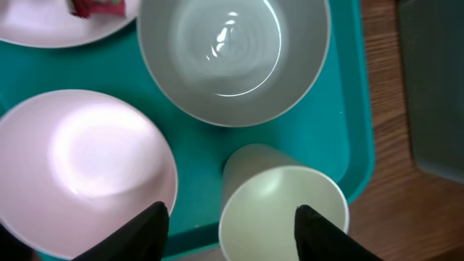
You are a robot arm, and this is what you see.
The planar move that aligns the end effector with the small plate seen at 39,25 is fourteen centimetres to the left and seven centimetres up.
